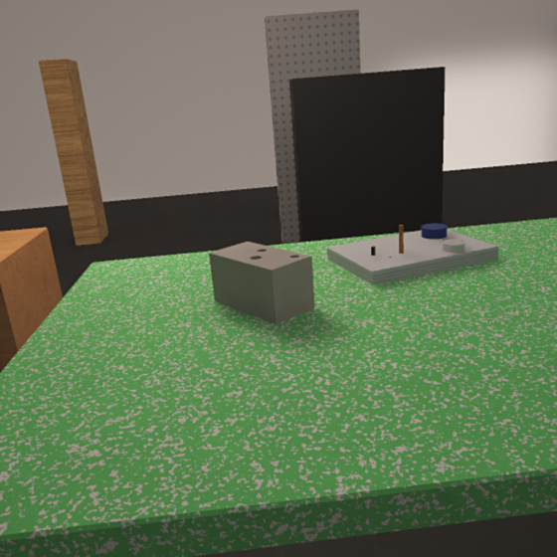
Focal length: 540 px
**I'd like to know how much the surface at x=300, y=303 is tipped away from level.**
90 deg

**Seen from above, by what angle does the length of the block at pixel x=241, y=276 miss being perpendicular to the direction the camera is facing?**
48 deg

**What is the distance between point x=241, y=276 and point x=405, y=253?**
22 centimetres

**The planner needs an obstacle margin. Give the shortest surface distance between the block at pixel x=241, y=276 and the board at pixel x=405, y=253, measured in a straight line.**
9 centimetres

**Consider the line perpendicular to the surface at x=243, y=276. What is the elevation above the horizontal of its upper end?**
0 deg

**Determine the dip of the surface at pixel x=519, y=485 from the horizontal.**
90 deg

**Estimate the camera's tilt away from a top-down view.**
71 deg

